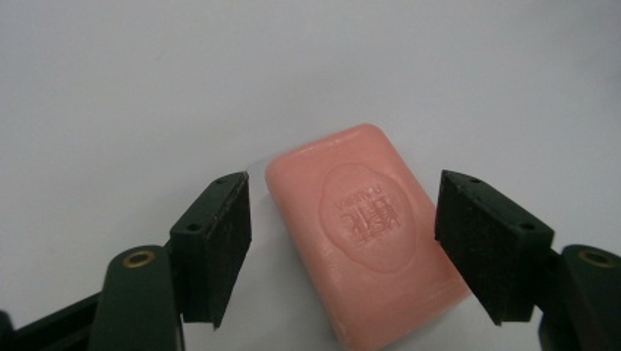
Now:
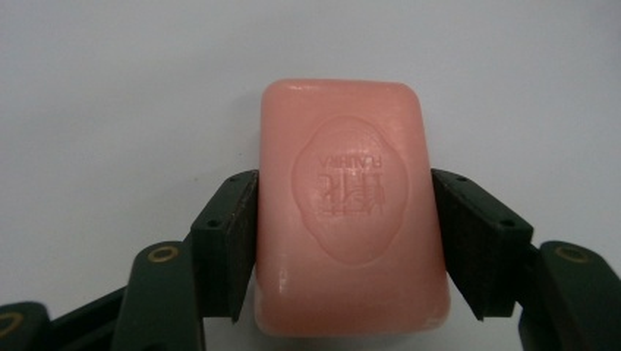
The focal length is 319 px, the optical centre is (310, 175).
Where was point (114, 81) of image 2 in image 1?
[183, 127]
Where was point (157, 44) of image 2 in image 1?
[215, 98]
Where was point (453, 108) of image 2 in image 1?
[459, 142]
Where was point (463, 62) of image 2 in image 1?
[466, 103]
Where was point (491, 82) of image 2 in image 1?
[491, 119]
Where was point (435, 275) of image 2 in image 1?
[446, 276]
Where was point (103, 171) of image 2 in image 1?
[174, 197]
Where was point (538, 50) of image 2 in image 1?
[532, 91]
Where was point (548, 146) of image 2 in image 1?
[546, 172]
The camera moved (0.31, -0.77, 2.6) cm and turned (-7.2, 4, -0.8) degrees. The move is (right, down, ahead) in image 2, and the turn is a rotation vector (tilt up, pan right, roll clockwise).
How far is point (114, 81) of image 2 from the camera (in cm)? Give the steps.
In image 1: (183, 127)
Lens distortion: small
Without the rotation = (183, 127) rotated by (7.2, -4, 0.8) degrees = (153, 81)
Disparity in x = 153 − 114 = 39 px
Pixels from centre = 153 − 310 = -157 px
Depth = (focal length × move right − pixels from centre × move ahead) ÷ disparity = (319 × 0.31 − (-157) × 2.6) ÷ 39 = (98.89 − (-408.2)) ÷ 39 = 507.09 ÷ 39 = 13.0 cm
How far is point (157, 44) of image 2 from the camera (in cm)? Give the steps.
In image 1: (215, 98)
Lens distortion: small
Without the rotation = (215, 98) rotated by (7.2, -4, 0.8) degrees = (187, 50)
Disparity in x = 187 − 157 = 30 px
Pixels from centre = 187 − 310 = -123 px
Depth = (focal length × move right − pixels from centre × move ahead) ÷ disparity = (319 × 0.31 − (-123) × 2.6) ÷ 30 = (98.89 − (-319.8)) ÷ 30 = 418.69 ÷ 30 = 14.0 cm
